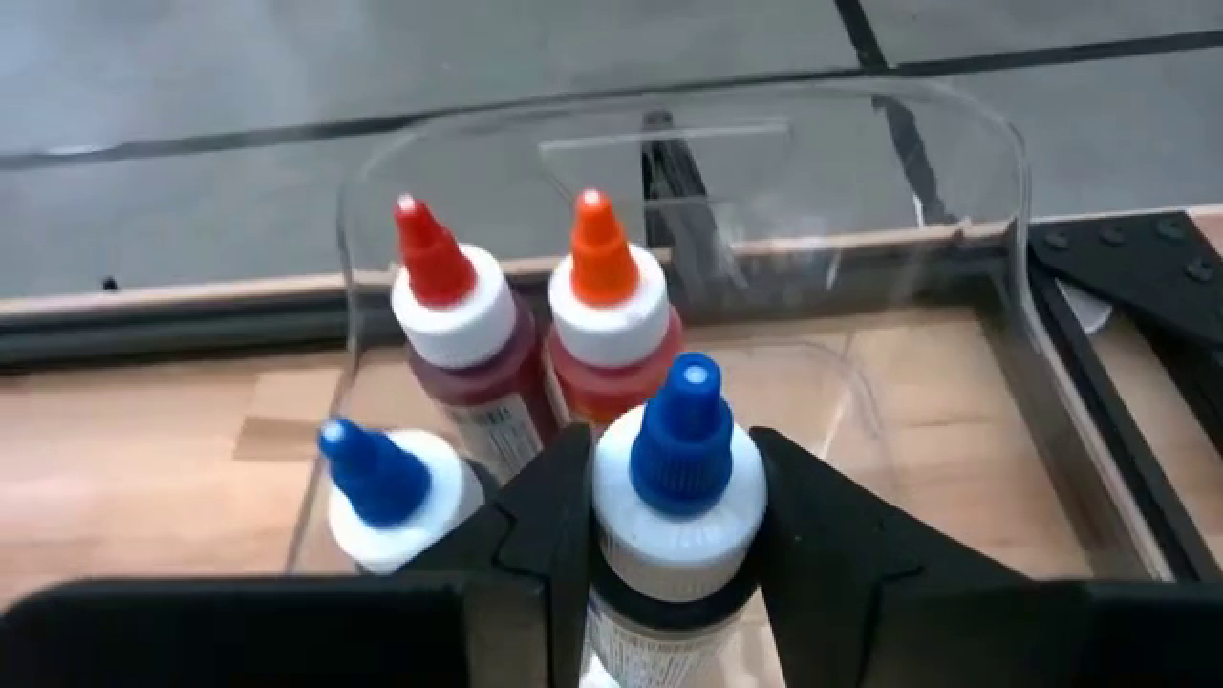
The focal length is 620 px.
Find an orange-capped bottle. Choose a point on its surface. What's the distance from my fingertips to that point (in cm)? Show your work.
Where the fingertips would meet: pixel (674, 452), depth ~ 10.9 cm
Orange-capped bottle: pixel (614, 346), depth ~ 14.2 cm
Forward = object depth - fingertip depth = 14.2 - 10.9 = 3.3 cm
Right of the fingertips ~ -1.1 cm
Down from the fingertips ~ -1.9 cm
Straight-line distance = sqrt(forward**2 + right**2 + down**2) = sqrt(3.3**2 + (-1.1)**2 + (-1.9)**2) = 4.0 cm
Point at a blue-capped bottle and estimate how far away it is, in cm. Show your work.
Location: (677, 478)
Edges: (597, 519), (759, 523)
Apparent size = sqrt((759 - 597)**2 + (523 - 519)**2) = 162 px
Real size ~ 2.3 cm
Distance from the camera = focal length * real size / apparent size = 620 * 2.3 / 162 = 8.8 cm
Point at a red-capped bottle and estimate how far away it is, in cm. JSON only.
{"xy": [465, 318], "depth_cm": 14.3}
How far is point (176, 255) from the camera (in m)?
1.556
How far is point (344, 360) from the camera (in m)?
0.265
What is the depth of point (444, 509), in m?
0.115
